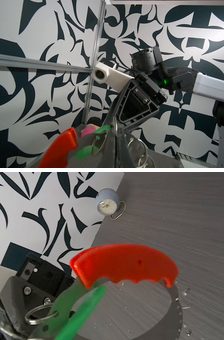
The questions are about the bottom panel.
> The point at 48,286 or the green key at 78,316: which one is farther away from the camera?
point at 48,286
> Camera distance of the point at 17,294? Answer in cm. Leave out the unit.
13.4
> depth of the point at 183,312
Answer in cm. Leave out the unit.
42.4
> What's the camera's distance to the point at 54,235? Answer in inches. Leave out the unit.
27.7
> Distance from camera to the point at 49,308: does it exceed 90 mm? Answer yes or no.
Yes
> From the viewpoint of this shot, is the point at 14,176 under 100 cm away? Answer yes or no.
Yes
